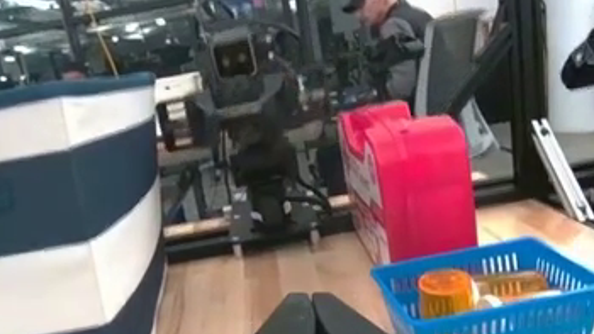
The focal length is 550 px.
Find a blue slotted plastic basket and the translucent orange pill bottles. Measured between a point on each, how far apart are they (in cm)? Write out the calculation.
Blue slotted plastic basket: pixel (516, 324), depth: about 39.6 cm
Translucent orange pill bottles: pixel (447, 294), depth: about 40.7 cm
Offset across the image: about 5.2 cm
Depth offset = 40.7 - 39.6 = 1.1 cm
Distance = sqrt(offset across the image^2 + depth offset^2) = sqrt(5.2^2 + 1.1^2) = 5.3 cm
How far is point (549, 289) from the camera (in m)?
0.458
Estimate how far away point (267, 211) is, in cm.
75.1
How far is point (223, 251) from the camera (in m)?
0.770
